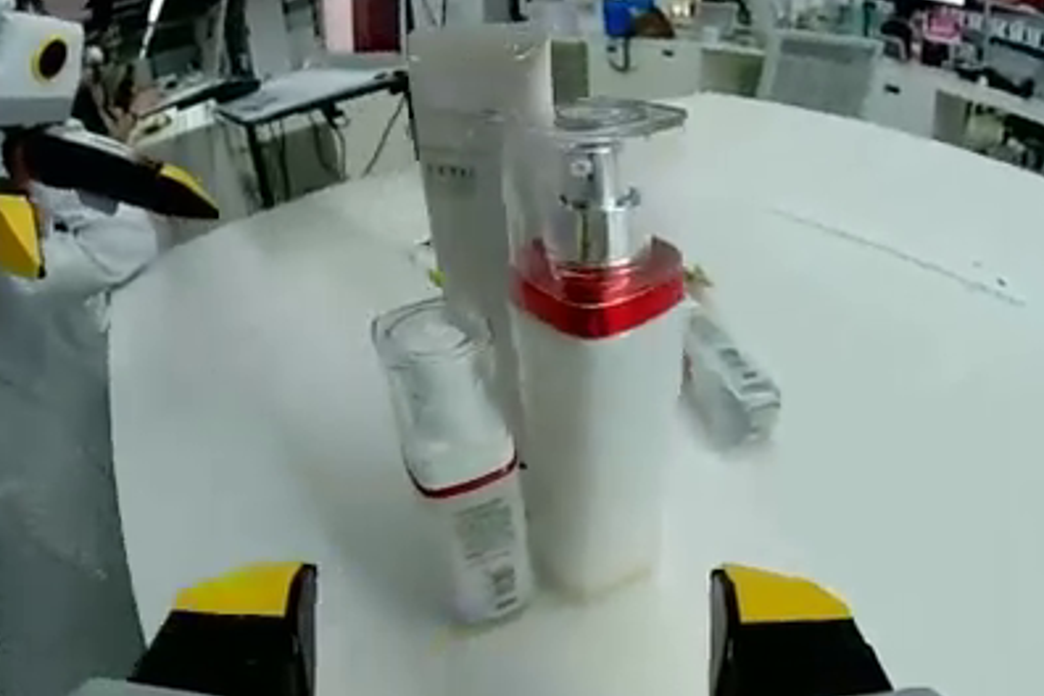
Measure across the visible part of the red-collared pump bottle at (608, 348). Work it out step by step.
Actual size ≈ 4.3 cm
Edge pixels: (518, 348), (681, 348)
Size in pixels = 681 - 518 = 163 px
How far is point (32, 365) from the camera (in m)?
0.279
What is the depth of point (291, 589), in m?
0.090
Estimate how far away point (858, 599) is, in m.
0.163
